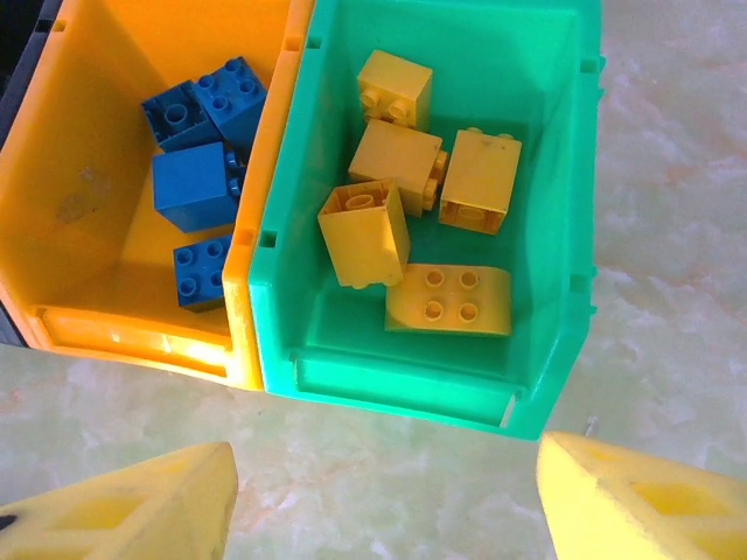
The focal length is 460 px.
Q: The green plastic bin located at x=515, y=63 never gets reached by a sideways scan starting at the image centre if the scan goes which way, left or right?
A: left
Q: Suppose the picture is rotated 270 degrees clockwise. Is the orange bin located at x=86, y=268 then in the bottom or top half?
A: bottom
